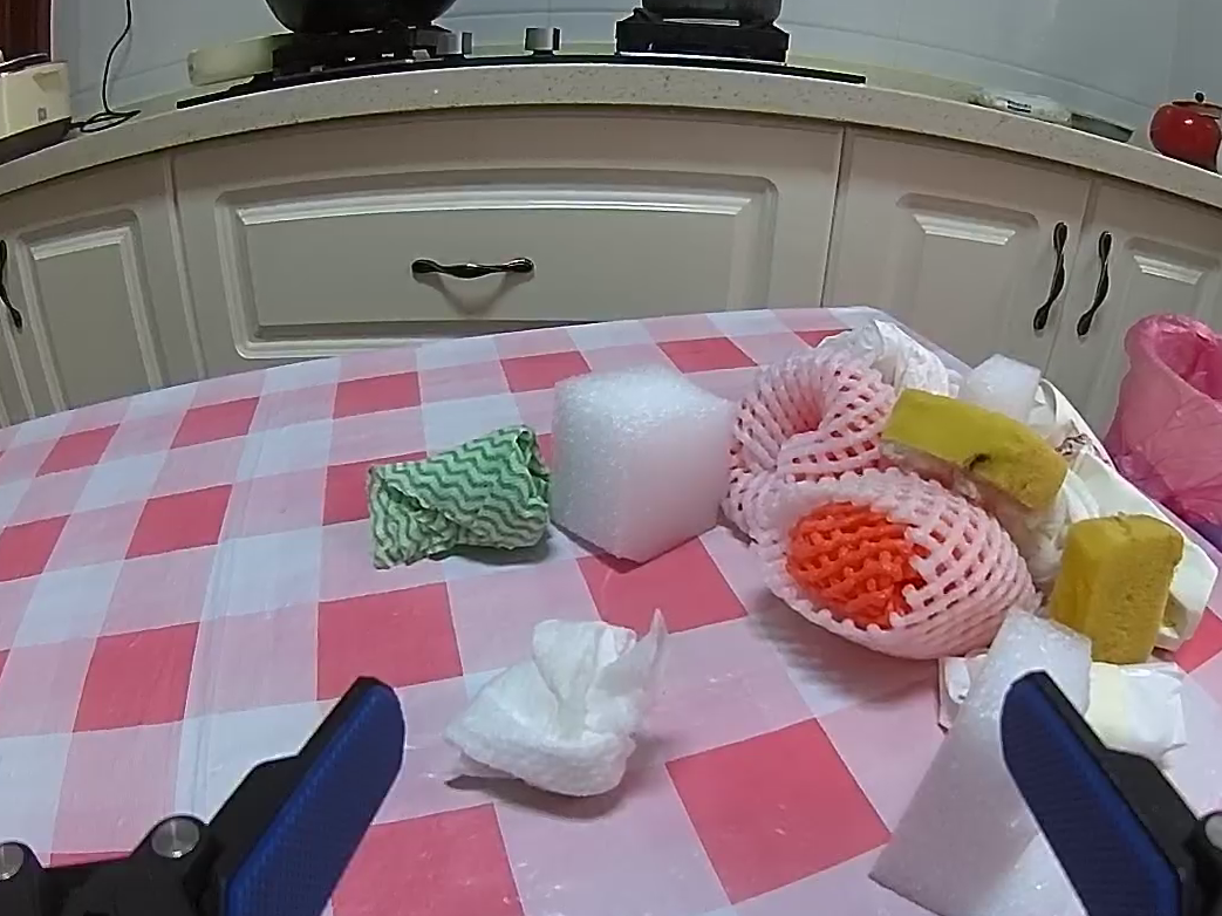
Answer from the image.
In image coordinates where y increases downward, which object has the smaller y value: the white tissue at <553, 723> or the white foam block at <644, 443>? The white foam block.
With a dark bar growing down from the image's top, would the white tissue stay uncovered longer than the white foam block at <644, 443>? Yes.
